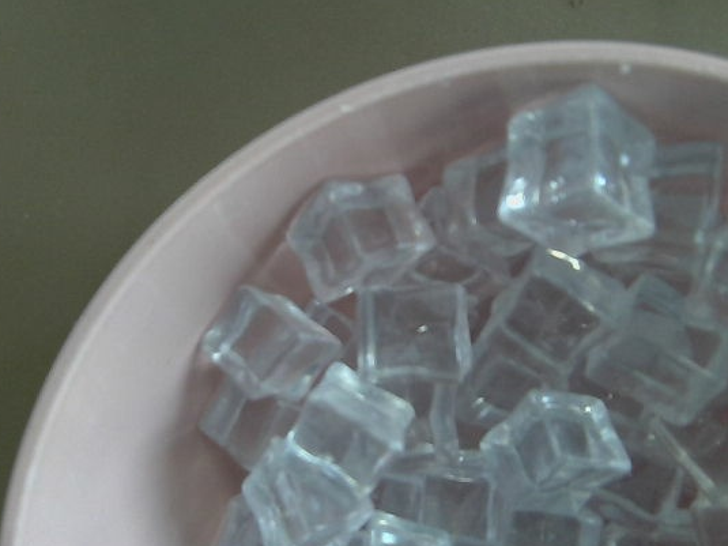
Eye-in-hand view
What distance separates pixel (344, 354) from the camera? Use cm.

15.3 cm

Is pixel (204, 304) less than 7 cm out from the lens?

Nope

Pixel (204, 304) is how far from pixel (457, 210)? Use cm.

6.2 cm

Of pixel (202, 143) and pixel (272, 466), which has the smaller depth?

Pixel (272, 466)

